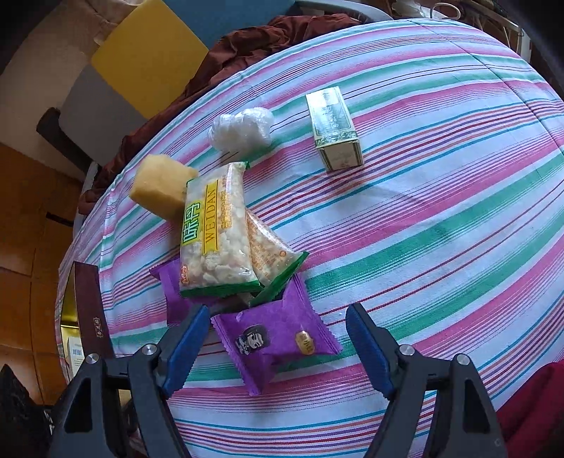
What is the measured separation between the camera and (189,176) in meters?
0.20

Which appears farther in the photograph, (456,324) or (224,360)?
(224,360)

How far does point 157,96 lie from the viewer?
0.60m

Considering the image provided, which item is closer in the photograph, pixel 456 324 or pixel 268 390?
pixel 456 324

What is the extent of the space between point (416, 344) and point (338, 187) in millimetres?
123

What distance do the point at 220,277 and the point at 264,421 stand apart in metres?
0.12

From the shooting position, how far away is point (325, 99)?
0.473 feet

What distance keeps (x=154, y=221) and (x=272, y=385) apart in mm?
228

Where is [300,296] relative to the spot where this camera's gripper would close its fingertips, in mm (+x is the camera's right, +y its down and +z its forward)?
(13, -5, 3)

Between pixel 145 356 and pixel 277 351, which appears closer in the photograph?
pixel 145 356

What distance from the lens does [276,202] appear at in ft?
0.57

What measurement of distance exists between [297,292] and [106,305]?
0.33 metres

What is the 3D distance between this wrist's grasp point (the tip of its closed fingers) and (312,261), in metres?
0.04

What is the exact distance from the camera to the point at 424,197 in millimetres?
124

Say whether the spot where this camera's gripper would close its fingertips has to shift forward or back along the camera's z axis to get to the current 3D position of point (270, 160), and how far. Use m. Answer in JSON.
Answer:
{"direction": "forward", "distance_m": 0.059}

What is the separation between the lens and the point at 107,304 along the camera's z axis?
26.5cm

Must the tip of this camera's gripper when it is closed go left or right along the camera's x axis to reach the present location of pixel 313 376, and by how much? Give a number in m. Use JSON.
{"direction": "right", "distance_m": 0.023}

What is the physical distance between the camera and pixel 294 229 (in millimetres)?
160

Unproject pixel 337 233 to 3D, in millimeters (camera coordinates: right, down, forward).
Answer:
(42, -9, 145)

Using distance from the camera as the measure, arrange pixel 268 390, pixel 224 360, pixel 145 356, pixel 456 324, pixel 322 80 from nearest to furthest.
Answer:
pixel 145 356
pixel 456 324
pixel 268 390
pixel 224 360
pixel 322 80

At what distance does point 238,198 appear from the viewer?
0.15m

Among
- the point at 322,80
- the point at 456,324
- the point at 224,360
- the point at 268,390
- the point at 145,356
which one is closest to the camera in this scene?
the point at 145,356

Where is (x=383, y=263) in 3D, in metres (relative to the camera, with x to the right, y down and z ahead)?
(0.068, 0.011, 0.127)

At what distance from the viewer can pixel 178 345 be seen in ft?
0.25

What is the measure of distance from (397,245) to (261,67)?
1.024 feet

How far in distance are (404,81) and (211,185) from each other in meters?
0.22

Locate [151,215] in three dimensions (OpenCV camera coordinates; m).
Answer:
(-0.164, -0.041, 0.248)
